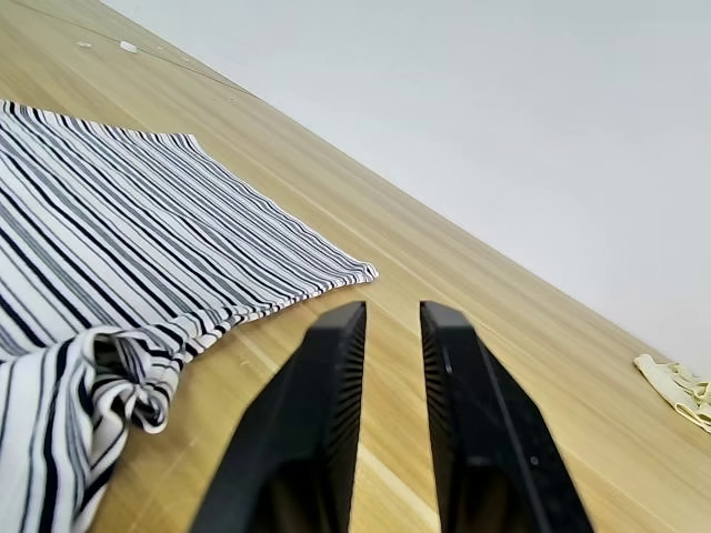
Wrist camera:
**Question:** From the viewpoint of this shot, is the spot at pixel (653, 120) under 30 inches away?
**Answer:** Yes

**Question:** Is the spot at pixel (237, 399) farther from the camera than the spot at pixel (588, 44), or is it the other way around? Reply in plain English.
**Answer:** Probably the spot at pixel (588, 44).

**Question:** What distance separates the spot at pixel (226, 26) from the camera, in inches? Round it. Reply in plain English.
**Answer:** That's 27 inches.

